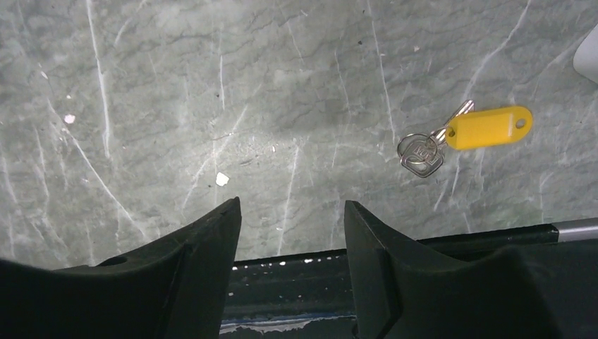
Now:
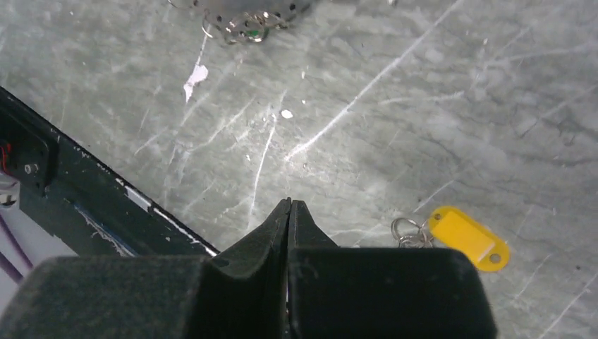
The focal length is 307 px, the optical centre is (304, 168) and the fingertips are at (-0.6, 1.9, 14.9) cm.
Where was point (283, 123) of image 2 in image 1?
[75, 129]
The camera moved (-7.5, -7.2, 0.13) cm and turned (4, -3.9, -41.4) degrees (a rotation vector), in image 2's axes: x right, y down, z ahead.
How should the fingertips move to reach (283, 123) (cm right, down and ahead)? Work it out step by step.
Same point in image 1: (75, 129)
Lens distortion: small
With the camera's turn undone = (75, 129) rotated by (-4, 3.9, 41.4) degrees = (178, 24)
Shift in x = 178 − 283 = -105 px
Pixels from centre = 178 − 304 = -126 px
Depth = (focal length × move right − pixels from centre × move ahead) ÷ shift = (307 × (-7.5) − (-126) × 0.13) ÷ (-105) = (-2302.5 − (-16.38)) ÷ (-105) = -2286.12 ÷ (-105) = 21.8 cm
Right of the camera = (x − centre x) × depth ÷ focal length = (283 − 304) × 21.8 ÷ 307 = -1.5 cm
Down from the camera = (y − centre y) × depth ÷ focal length = (123 − 168) × 21.8 ÷ 307 = -3.2 cm
Offset = (right, down, depth) − fingertips = (-1.5, -3.2, 21.8) − (-0.6, 1.9, 14.9) = (-0.9, -5.1, 6.9) cm
Would the fingertips close on that exact spot? no
